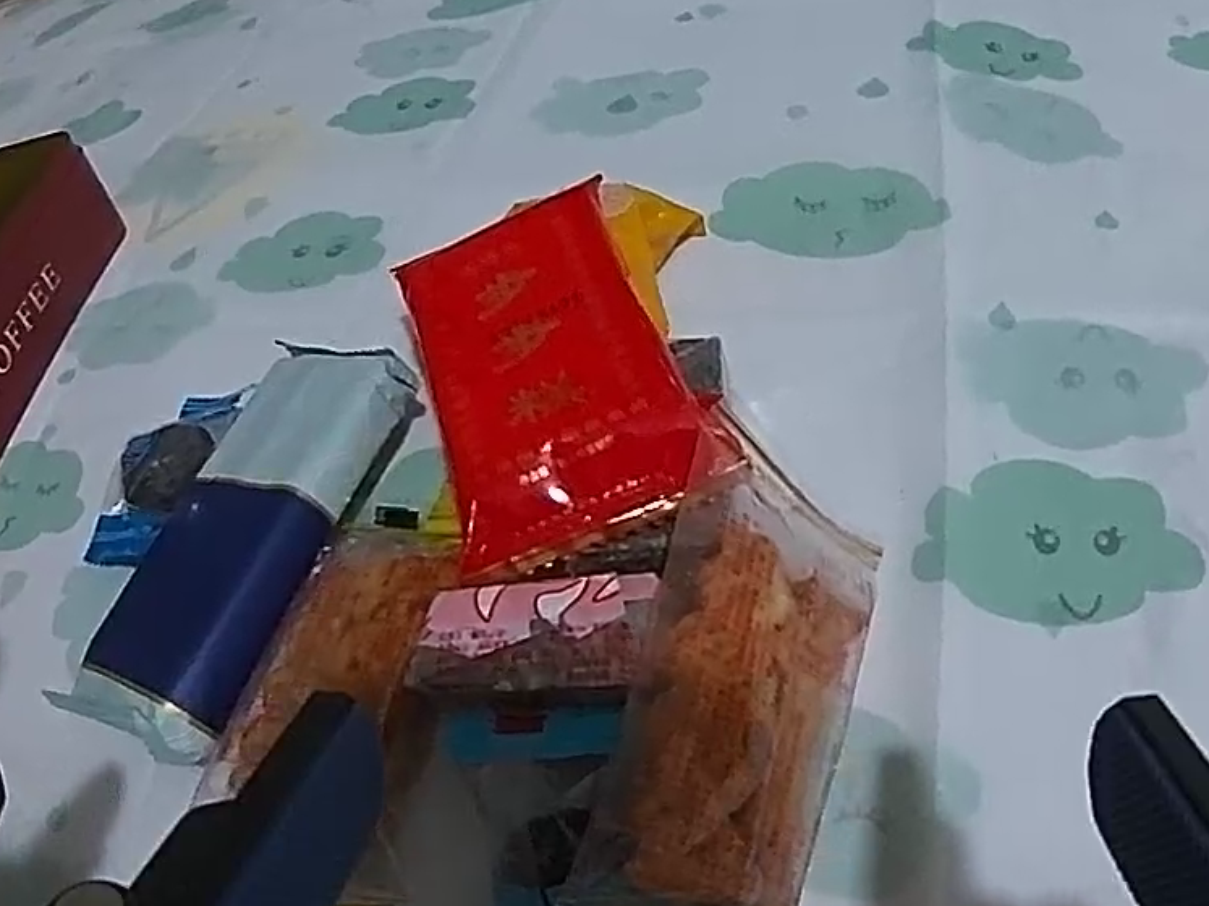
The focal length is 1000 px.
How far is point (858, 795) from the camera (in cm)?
18.7
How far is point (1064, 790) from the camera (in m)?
0.181
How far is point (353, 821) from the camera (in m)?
0.100
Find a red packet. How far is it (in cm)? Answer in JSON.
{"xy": [573, 431], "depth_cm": 20.4}
